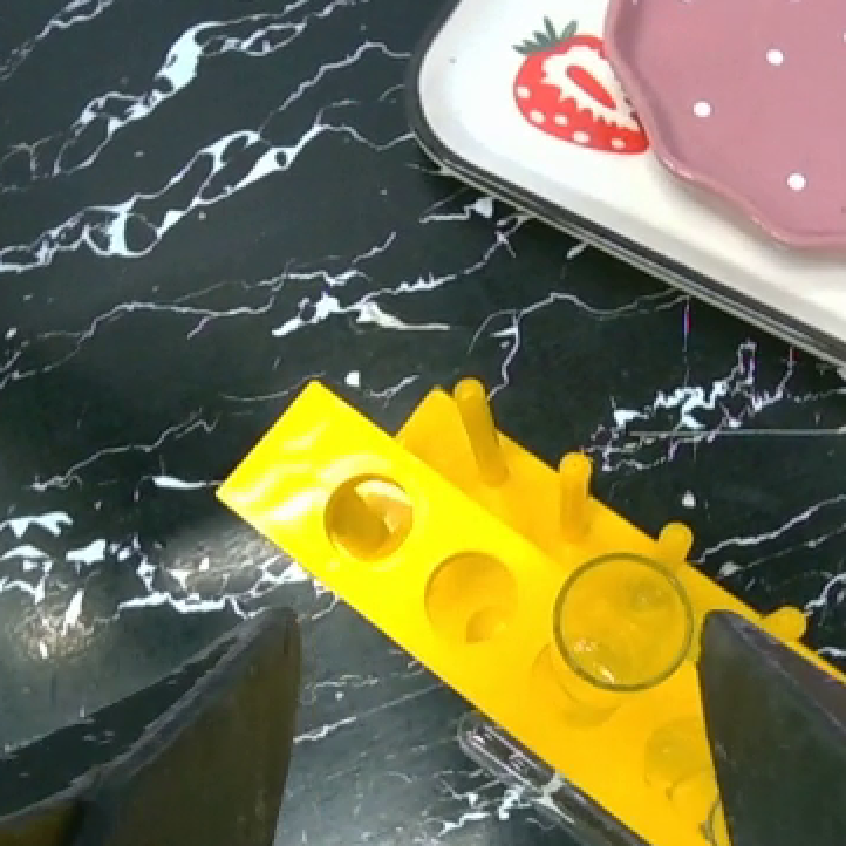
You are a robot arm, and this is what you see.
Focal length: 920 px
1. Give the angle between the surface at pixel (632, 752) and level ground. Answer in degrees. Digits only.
4
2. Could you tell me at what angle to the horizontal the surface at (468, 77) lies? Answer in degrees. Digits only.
24
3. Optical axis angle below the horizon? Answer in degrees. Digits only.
69
